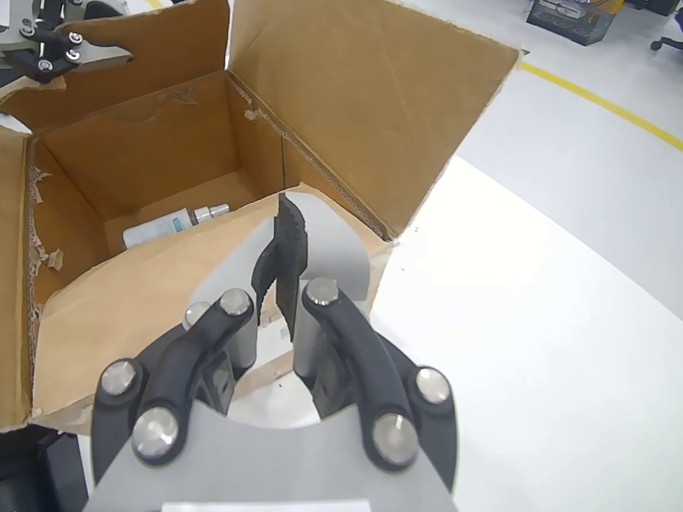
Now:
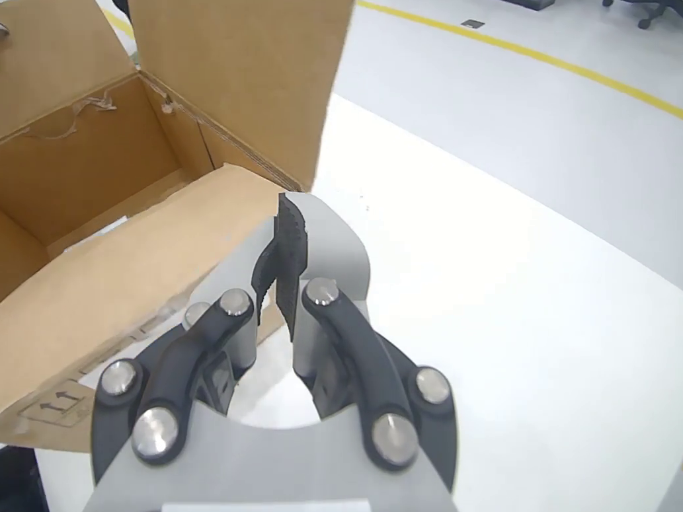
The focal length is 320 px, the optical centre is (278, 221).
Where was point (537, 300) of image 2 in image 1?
[578, 343]
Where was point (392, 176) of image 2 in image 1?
[441, 200]
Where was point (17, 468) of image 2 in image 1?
[30, 435]
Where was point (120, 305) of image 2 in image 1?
hidden
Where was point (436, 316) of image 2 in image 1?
[478, 346]
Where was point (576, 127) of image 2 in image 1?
[612, 169]
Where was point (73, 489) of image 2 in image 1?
hidden
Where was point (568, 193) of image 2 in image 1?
[596, 235]
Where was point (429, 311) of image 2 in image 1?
[471, 340]
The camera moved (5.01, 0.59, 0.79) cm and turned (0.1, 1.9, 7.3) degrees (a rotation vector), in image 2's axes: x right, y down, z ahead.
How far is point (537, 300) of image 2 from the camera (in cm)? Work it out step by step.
In image 1: (578, 343)
Lens distortion: too large to triangulate
Depth: about 29.9 cm
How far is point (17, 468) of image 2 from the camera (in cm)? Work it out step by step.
In image 1: (30, 435)
Lens distortion: too large to triangulate
Depth: about 55.3 cm
